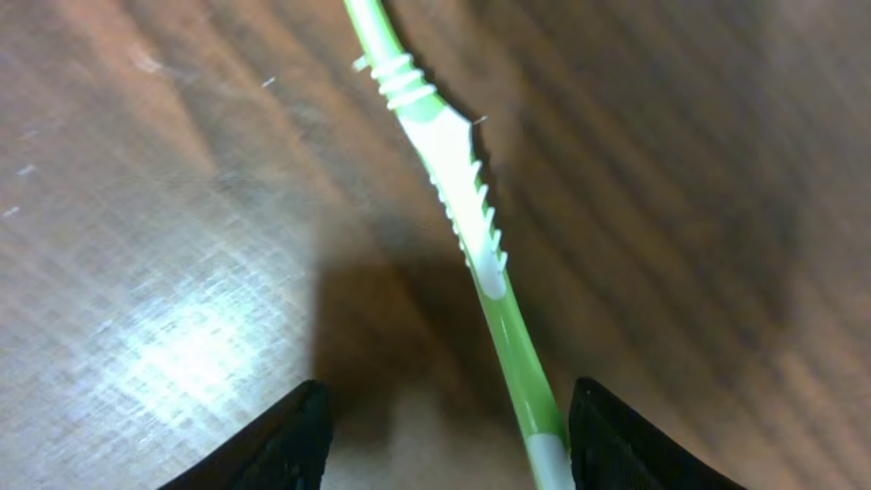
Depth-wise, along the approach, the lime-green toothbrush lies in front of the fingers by 0.02 meters.
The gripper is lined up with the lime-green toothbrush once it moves 0.00 meters right and 0.05 meters up.
